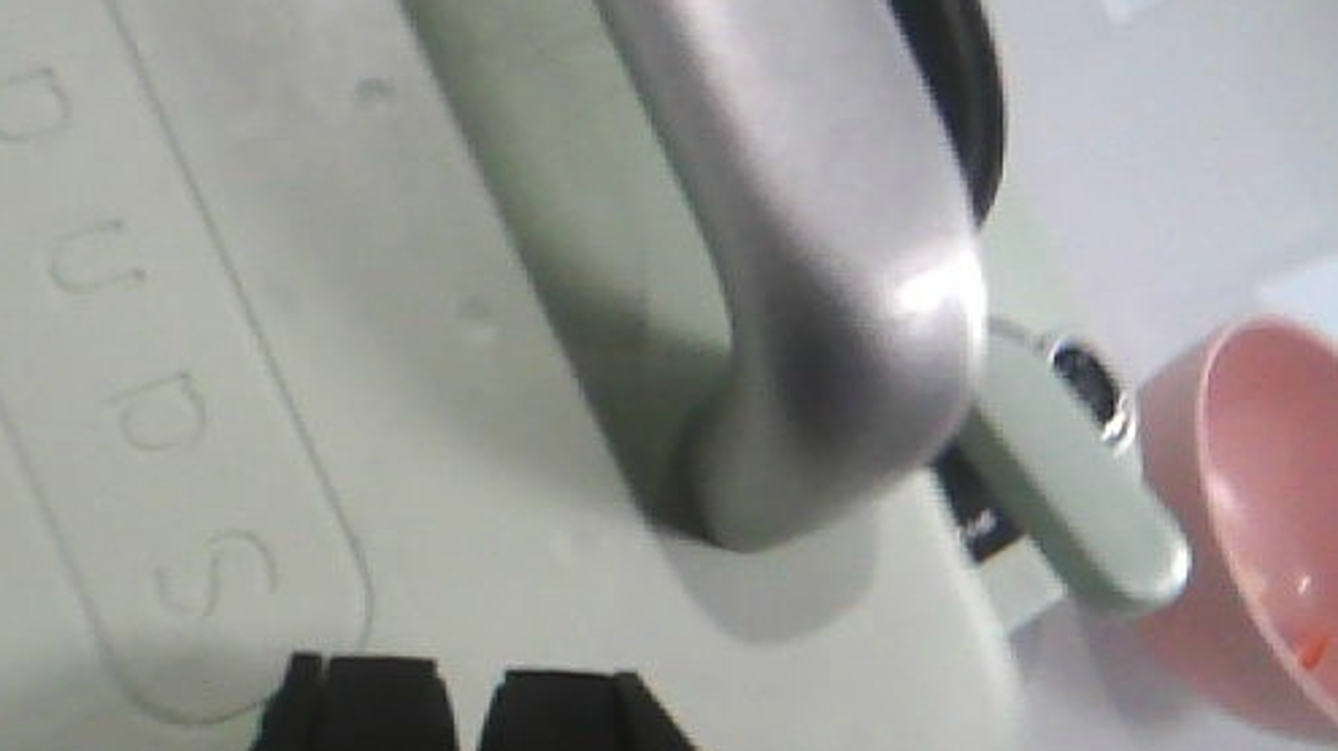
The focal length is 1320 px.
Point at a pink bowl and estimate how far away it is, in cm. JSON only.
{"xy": [1244, 420], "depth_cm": 43.2}
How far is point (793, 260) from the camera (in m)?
0.132
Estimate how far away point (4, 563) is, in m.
0.134
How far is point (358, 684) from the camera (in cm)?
10.8
